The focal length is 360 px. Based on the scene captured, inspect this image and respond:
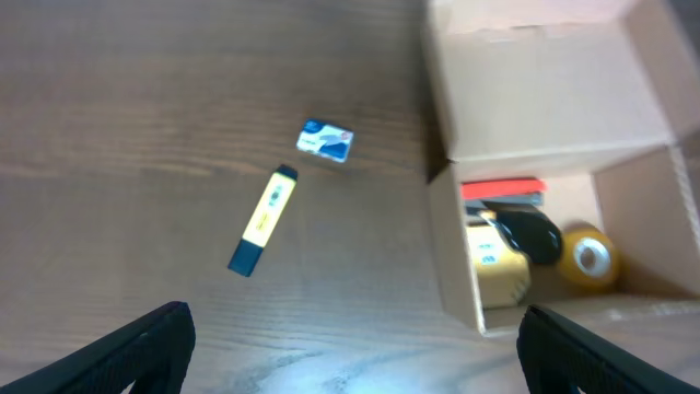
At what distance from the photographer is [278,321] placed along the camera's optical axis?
358 millimetres

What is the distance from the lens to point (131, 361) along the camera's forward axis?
7.2cm

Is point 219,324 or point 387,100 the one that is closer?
point 219,324

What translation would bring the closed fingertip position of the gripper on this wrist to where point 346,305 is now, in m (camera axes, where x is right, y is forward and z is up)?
(-0.006, 0.267, -0.077)

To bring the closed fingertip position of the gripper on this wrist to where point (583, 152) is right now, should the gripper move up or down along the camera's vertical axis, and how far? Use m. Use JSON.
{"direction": "up", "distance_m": 0.072}

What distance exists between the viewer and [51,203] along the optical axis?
1.226ft

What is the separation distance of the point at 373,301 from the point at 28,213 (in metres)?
0.374

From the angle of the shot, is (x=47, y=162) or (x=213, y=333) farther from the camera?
(x=47, y=162)

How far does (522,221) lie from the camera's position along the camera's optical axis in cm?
35.2

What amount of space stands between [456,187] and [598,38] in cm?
20.0

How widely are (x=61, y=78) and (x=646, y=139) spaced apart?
594 millimetres

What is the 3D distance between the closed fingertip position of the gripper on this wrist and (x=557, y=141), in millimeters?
276

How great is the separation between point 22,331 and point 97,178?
0.165m

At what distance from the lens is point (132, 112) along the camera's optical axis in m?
0.393

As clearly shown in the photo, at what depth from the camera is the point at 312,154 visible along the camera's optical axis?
38.9cm

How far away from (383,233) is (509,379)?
192 millimetres

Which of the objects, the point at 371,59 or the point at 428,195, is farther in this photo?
the point at 371,59

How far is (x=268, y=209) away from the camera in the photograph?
362 mm

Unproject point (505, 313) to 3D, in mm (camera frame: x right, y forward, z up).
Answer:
(140, 322, -106)

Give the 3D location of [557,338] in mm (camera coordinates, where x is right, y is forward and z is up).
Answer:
(46, 79, -32)

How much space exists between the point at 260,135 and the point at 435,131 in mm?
194

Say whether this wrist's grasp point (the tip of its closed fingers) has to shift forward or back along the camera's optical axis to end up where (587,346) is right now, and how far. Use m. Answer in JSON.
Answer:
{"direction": "back", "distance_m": 0.025}

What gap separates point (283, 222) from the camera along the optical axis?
0.375 metres

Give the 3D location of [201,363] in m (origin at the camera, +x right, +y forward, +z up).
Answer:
(-0.149, 0.349, -0.165)

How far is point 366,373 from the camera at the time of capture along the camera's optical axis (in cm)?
35.1
